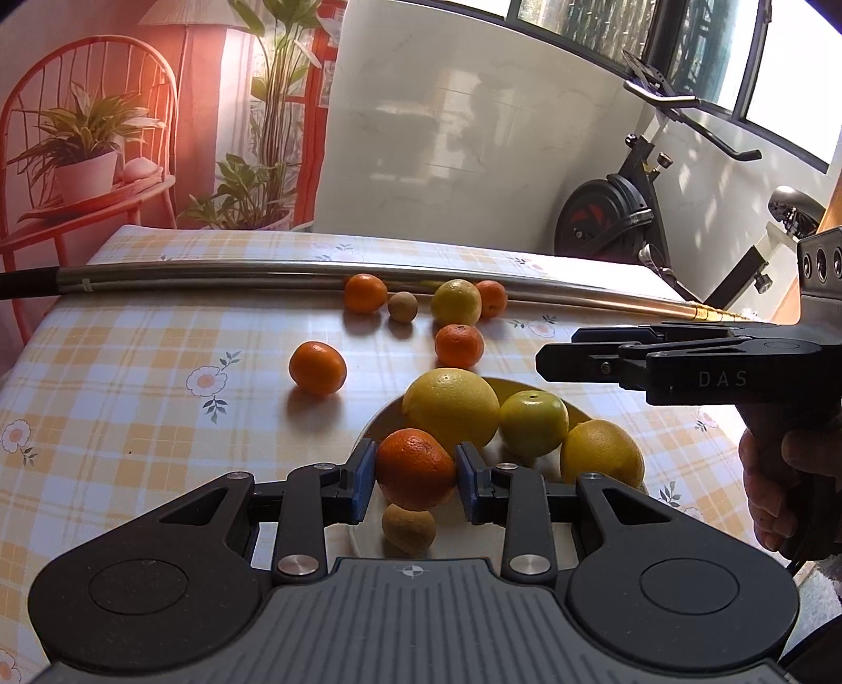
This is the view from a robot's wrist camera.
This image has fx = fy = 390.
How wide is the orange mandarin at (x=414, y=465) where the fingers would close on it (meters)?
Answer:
0.026 meters or so.
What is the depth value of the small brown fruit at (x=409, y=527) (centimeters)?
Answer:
Roughly 18.1 centimeters from the viewpoint.
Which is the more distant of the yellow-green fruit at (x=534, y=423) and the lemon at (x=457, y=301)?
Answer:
Farther: the lemon
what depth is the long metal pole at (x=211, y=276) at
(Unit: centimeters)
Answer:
It's roughly 32.7 centimeters from the lens.
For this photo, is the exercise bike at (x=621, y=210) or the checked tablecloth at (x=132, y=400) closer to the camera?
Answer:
That's the checked tablecloth.
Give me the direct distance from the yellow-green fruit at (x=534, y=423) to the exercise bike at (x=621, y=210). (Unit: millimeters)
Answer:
Straight line: 1225 millimeters.
